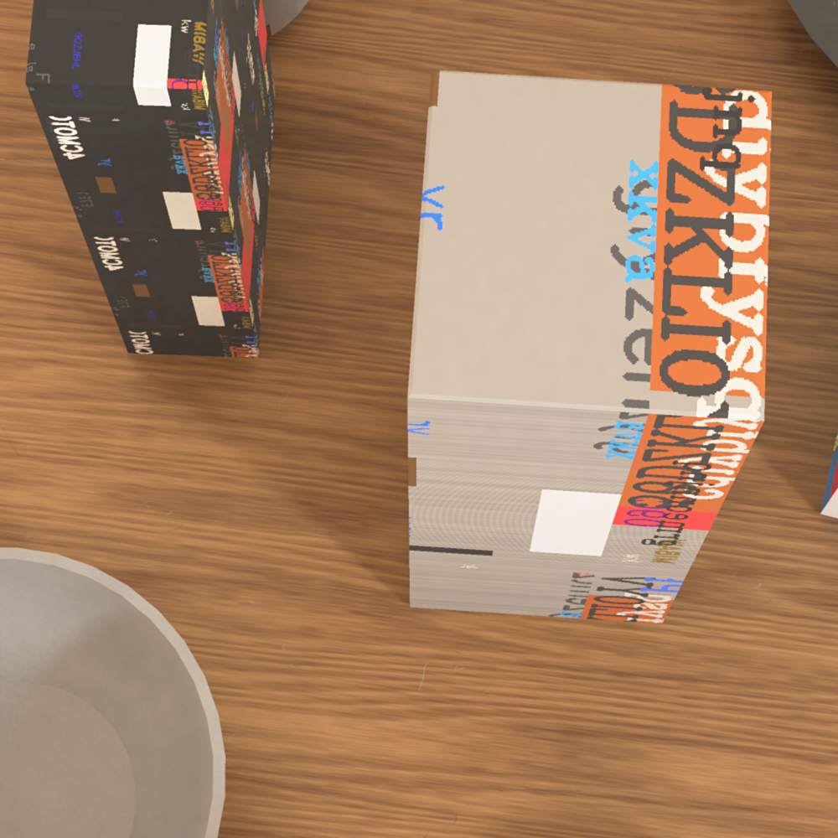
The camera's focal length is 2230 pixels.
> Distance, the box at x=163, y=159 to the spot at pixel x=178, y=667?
14 cm.
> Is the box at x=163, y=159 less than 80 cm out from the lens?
Yes.
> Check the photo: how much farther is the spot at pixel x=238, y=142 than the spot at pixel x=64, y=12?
8 cm.
